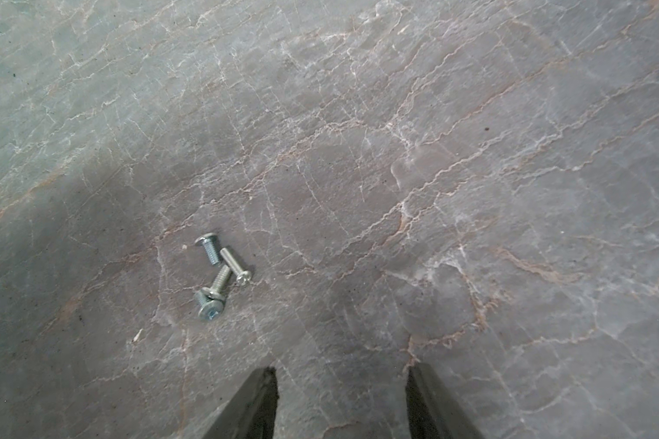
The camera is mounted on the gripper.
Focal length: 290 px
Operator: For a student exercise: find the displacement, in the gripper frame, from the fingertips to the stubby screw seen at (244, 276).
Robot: 1.9 inches left, 0.0 inches up and 2.2 inches forward to get there.
